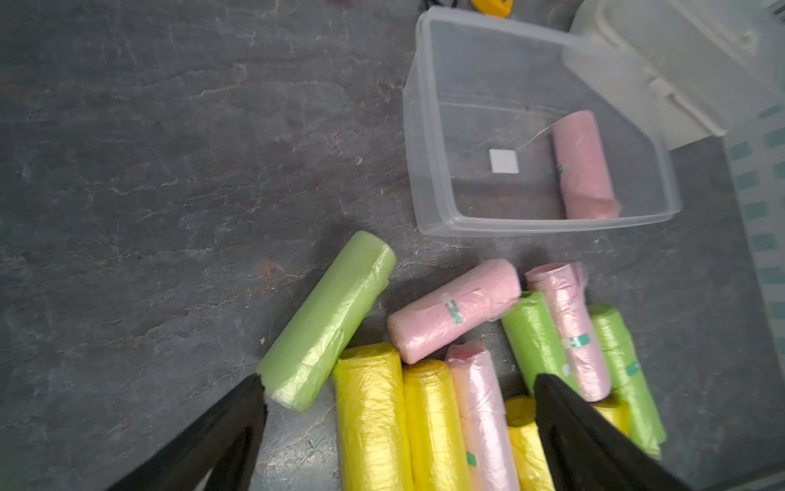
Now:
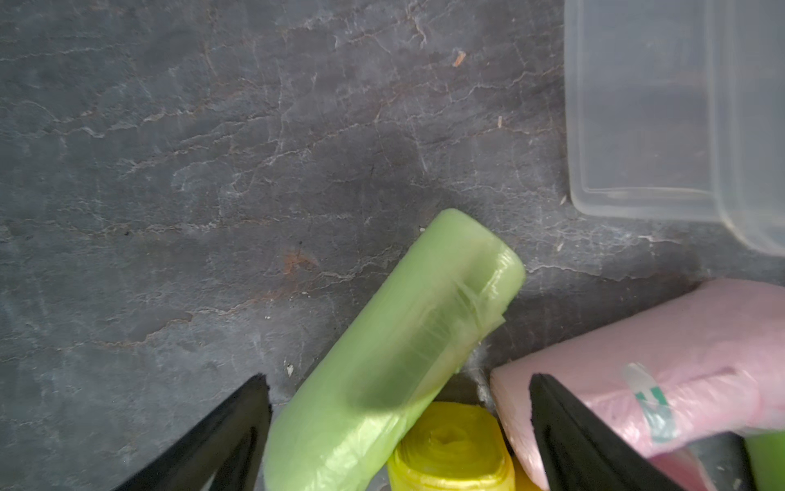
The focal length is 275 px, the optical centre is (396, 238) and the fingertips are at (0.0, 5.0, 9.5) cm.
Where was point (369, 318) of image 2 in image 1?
[320, 286]
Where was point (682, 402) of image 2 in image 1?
[462, 304]
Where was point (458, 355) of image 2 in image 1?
[367, 300]
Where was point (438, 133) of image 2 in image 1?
[351, 196]
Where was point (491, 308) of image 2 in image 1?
[381, 271]
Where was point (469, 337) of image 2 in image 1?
[373, 289]
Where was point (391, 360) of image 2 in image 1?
[334, 303]
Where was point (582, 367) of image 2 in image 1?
[425, 301]
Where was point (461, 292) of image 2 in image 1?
[367, 266]
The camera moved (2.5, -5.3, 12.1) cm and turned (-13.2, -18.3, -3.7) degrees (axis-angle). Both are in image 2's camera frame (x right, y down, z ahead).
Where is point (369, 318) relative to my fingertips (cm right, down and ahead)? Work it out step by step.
Same point in image 1: (320, 286)
Lens distortion: small
With the camera's turn undone = (320, 286) rotated by (13.2, 18.3, 3.7) degrees = (410, 219)
Disparity in y = 219 - 318 = -99 px
Pixels from centre = 219 - 238 = -19 px
Depth = (focal length * move down - pixels from centre * move ahead) / disparity = (275 * (-5.3) - (-19) * 12.1) / (-99) = (-1457.5 - (-229.9)) / (-99) = -1227.6 / (-99) = 12.4 cm
Right of the camera ~ -1.2 cm
Down from the camera ~ 3.4 cm
From the fingertips = (right, down, depth) - fingertips = (-1.2, 3.4, 12.4) - (0.0, 5.0, 9.5) = (-1.2, -1.6, 2.9) cm
Between the fingers? no
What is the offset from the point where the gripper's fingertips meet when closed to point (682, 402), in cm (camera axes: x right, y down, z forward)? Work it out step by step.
Same point in image 1: (462, 304)
Lens distortion: small
With the camera's turn undone = (462, 304) rotated by (13.2, 18.3, 3.7) degrees = (560, 251)
Disparity in y = 251 - 402 = -151 px
Pixels from centre = 251 - 238 = 13 px
Depth = (focal length * move down - pixels from centre * move ahead) / disparity = (275 * (-5.3) - 13 * 12.1) / (-151) = (-1457.5 - 157.3) / (-151) = -1614.8 / (-151) = 10.7 cm
Right of the camera ~ 11.2 cm
Down from the camera ~ 6.0 cm
From the fingertips = (right, down, depth) - fingertips = (11.2, 6.0, 10.7) - (0.0, 5.0, 9.5) = (11.2, 1.0, 1.2) cm
Between the fingers? no
